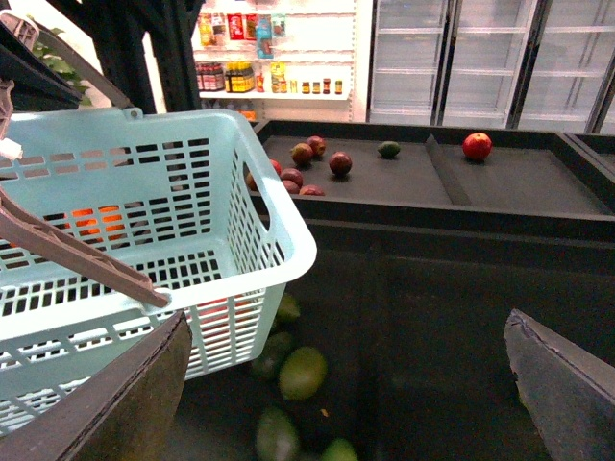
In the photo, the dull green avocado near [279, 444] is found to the left of the gripper.
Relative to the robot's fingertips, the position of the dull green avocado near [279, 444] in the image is lower.
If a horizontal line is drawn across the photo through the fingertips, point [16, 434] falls below it.
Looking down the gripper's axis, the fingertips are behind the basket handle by 3.7 inches.
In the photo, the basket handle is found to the left of the gripper.
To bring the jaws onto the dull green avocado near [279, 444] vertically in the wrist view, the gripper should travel 13.1 inches down.
